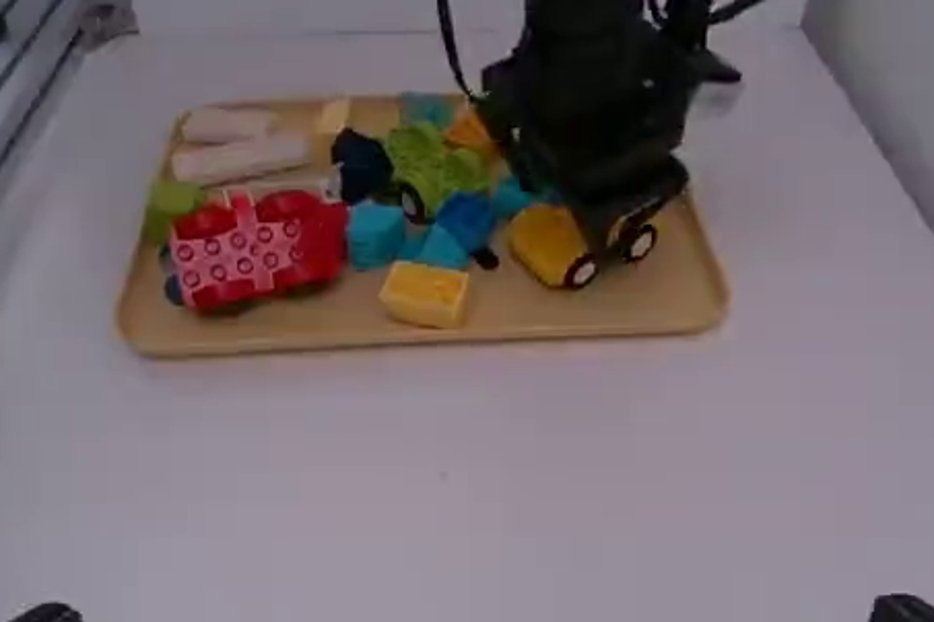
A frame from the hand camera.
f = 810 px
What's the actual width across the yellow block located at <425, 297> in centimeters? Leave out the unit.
5.1
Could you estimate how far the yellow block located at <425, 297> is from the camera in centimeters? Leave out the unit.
48.3
